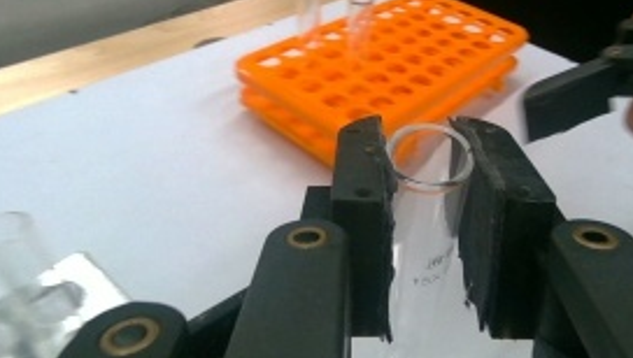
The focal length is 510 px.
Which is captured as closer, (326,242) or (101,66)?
(326,242)

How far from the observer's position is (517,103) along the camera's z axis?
43.0cm

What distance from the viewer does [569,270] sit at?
0.215 ft

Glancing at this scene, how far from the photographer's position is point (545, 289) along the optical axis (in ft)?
0.255

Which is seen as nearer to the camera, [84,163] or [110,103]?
[84,163]

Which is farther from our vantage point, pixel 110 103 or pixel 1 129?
pixel 110 103

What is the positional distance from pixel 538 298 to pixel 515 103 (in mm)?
387

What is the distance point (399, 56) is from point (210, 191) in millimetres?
173

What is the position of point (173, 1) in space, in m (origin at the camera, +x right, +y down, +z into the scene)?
(-0.578, -0.728, 2.090)

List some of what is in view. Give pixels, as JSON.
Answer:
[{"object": "clear test tube", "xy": [422, 247]}]

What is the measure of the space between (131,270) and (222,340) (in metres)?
0.232

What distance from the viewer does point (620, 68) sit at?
18.7cm

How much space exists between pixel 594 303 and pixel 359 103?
283mm

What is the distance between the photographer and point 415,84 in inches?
13.94

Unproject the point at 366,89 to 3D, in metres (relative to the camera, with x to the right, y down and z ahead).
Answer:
(0.035, -0.063, 0.348)

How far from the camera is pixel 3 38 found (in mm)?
1780

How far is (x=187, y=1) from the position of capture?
82.70 inches

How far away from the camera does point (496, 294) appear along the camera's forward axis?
0.274 feet
